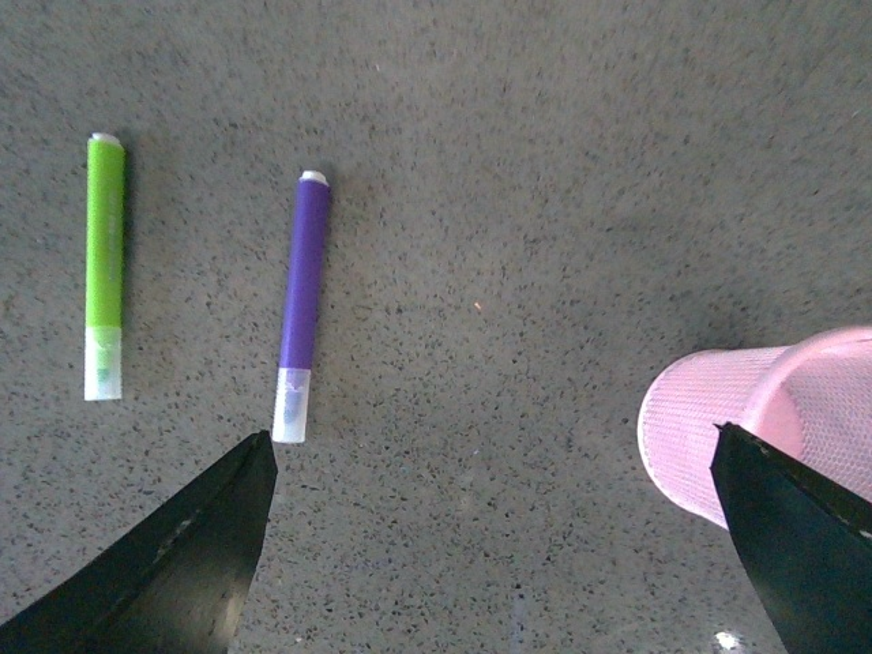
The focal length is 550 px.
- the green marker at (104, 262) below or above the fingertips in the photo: above
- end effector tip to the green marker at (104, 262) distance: 9 in
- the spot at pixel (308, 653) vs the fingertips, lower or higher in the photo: lower
